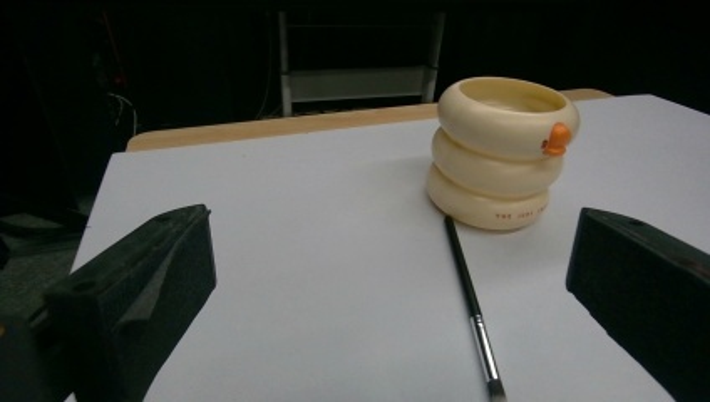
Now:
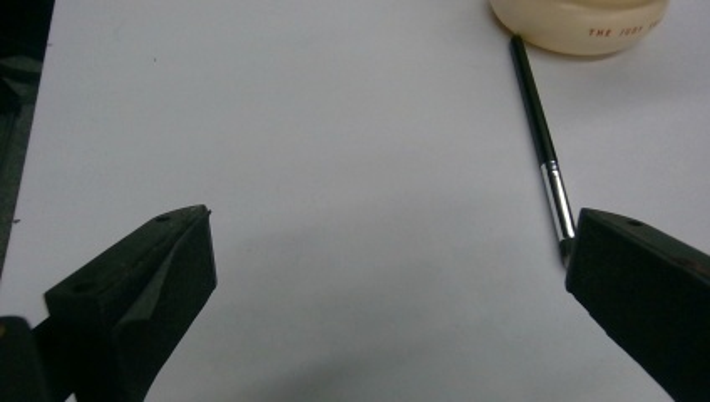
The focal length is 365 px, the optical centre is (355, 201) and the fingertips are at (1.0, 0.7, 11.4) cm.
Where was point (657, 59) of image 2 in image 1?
[547, 234]
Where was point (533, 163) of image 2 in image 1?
[464, 315]
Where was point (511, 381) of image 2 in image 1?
out of view
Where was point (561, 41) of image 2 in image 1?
[479, 220]
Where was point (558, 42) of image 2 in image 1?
[477, 221]
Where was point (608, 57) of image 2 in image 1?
[517, 231]
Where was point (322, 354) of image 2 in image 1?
out of view
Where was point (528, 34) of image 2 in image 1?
[456, 215]
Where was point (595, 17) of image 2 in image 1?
[499, 206]
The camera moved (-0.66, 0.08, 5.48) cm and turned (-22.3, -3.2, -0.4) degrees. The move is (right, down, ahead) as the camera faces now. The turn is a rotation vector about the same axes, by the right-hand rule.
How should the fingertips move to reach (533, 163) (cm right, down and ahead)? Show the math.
Same point in image 1: (464, 315)
Lens distortion: small
Without the rotation = (464, 315) rotated by (22.3, 3.2, 0.4) degrees = (481, 171)
Disparity in x = 481 - 533 = -52 px
Pixels from centre = 481 - 355 = 126 px
Depth = (focal length × move right - pixels from centre × move ahead) / disparity = (365 × (-0.66) - 126 × 5.48) / (-52) = (-240.9 - 690.48) / (-52) = -931.38 / (-52) = 17.9 cm
Right of the camera = (x - centre x) × depth / focal length = (533 - 355) × 17.9 / 365 = 8.7 cm
Down from the camera = (y - centre y) × depth / focal length = (163 - 201) × 17.9 / 365 = -1.9 cm
From the fingertips = (right, down, depth) - fingertips = (8.7, -1.9, 17.9) - (1.0, 0.7, 11.4) = (7.7, -2.6, 6.5) cm
Would closing now pinch that exact spot? no
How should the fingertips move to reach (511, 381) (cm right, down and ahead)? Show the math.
Same point in image 1: out of view, so can't triangulate
Estimated depth ≈ 12.7 cm
Right of the camera = (x - centre x) × depth / focal length = (511 - 355) × 12.7 / 365 = 5.4 cm
Down from the camera = (y - centre y) × depth / focal length = (381 - 201) × 12.7 / 365 = 6.3 cm
From the fingertips = (right, down, depth) - fingertips = (5.4, 6.3, 12.7) - (1.0, 0.7, 11.4) = (4.4, 5.6, 1.3) cm
Would closing now pinch that exact spot? no
